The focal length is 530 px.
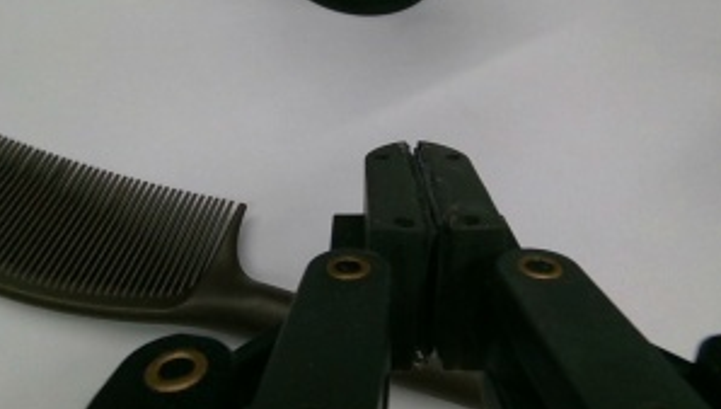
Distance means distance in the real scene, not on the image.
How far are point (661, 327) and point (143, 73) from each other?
228 mm

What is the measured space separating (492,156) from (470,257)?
0.151m

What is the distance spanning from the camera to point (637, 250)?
0.210 meters

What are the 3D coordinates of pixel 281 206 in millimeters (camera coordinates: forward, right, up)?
(199, -29, -1)

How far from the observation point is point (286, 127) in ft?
0.705

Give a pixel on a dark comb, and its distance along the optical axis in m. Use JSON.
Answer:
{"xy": [83, 231], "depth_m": 0.182}

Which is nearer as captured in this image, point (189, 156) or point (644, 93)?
point (189, 156)

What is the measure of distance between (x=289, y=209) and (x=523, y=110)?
0.116 meters

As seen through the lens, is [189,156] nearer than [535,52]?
Yes

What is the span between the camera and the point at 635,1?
27.9 cm

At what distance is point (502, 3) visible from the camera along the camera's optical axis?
26.5cm

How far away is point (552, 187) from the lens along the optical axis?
0.218 meters

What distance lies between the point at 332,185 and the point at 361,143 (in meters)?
0.023

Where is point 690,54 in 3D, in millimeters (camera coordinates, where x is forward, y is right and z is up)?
(266, 174, 79)

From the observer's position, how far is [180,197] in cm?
19.4

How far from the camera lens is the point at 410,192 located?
0.088 m

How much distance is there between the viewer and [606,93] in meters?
0.246
